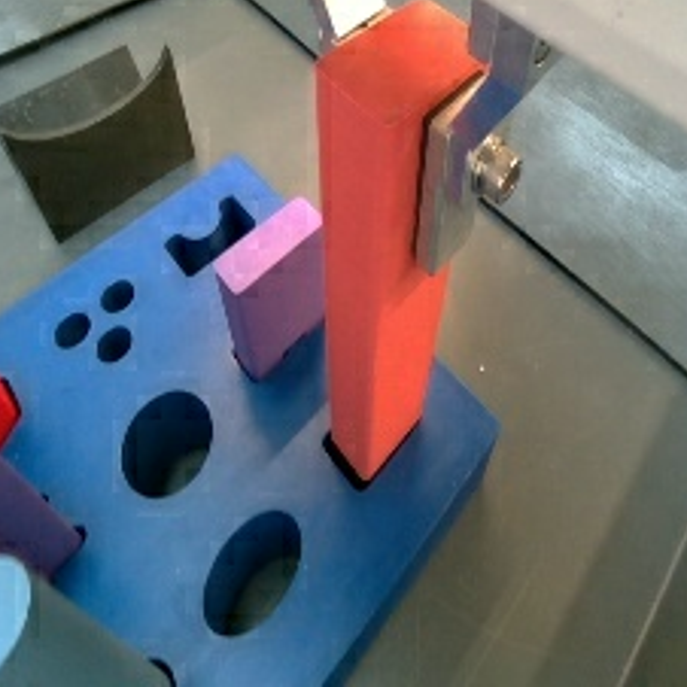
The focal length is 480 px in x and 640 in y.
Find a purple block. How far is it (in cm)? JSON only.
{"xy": [272, 281], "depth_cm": 22.2}
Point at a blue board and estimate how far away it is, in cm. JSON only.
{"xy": [126, 372], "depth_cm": 24.7}
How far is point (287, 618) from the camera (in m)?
0.193
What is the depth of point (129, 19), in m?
0.525
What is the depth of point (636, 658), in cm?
23.1
